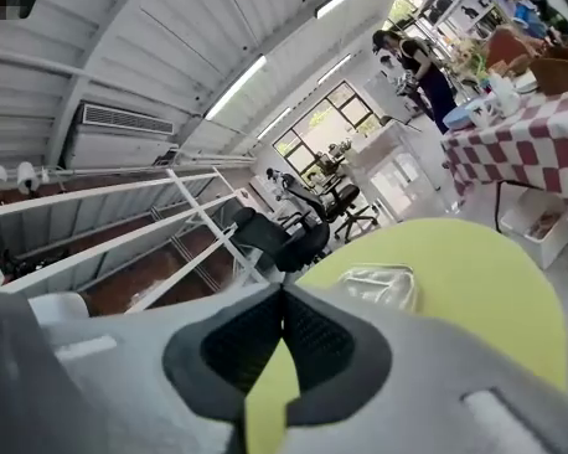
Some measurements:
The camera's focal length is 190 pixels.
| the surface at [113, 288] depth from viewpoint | 1.38 m. |
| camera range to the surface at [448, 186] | 1.44 m. |
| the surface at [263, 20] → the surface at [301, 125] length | 3.21 m. |
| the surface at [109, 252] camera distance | 1.05 m. |
